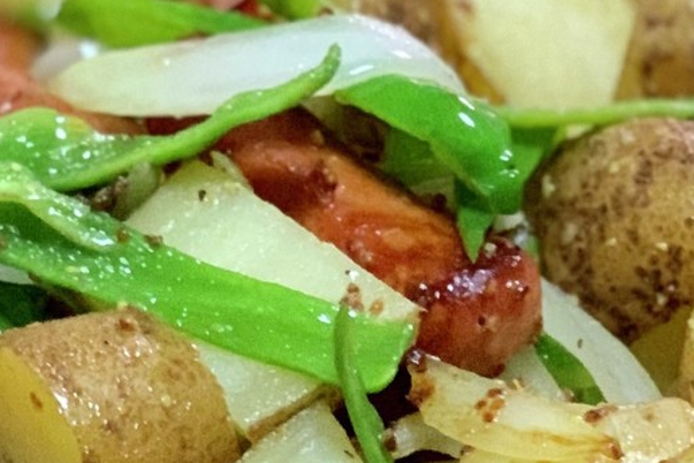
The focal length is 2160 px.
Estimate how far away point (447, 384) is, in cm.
32.8
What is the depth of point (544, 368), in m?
0.346
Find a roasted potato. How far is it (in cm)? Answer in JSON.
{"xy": [100, 447], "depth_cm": 31.4}
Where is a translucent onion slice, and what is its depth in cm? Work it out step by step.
Position in the image: (245, 63)
Edge pixels: (51, 88), (427, 47)
Apparent span = √((427 - 51)² + (88 - 47)²) = 378 px
True span ≈ 6.2 cm
Distance = focal length · true span / apparent span = 2160 · 6.2 / 378 = 35.4 cm
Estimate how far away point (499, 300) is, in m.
0.336
